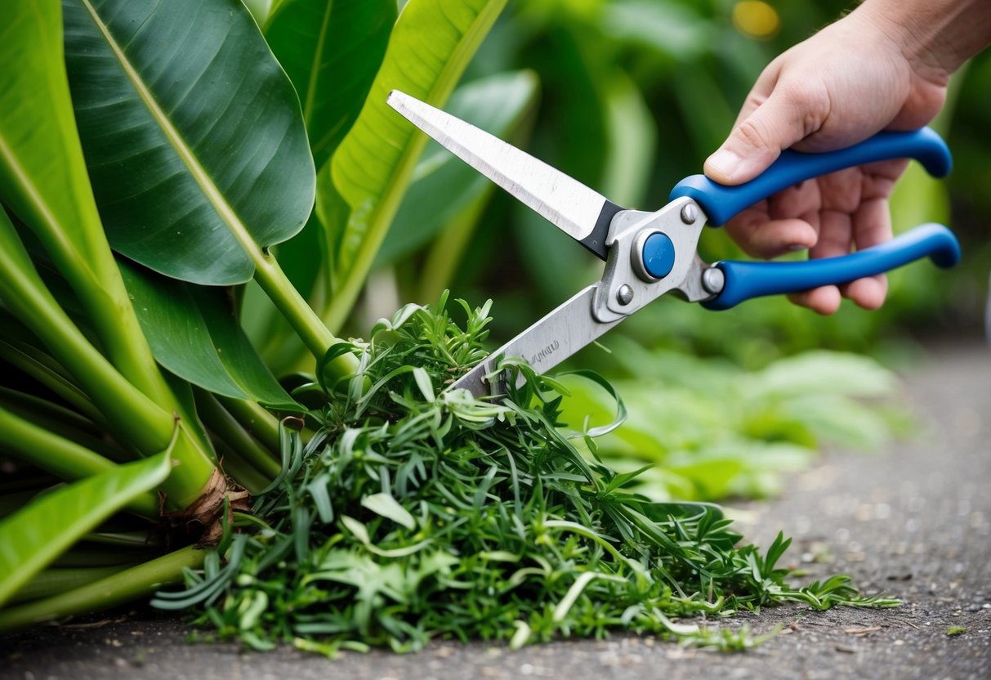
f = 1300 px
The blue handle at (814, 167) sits 23 in from the camera.
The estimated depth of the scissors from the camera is 21 in.
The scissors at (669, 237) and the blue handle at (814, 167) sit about 4 in from each other.
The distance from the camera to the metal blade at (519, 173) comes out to 21 in.
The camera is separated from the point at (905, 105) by 25 in.
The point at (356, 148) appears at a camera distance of 24 in.
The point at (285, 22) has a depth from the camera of 23 in.
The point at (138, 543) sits 20 in from the camera.
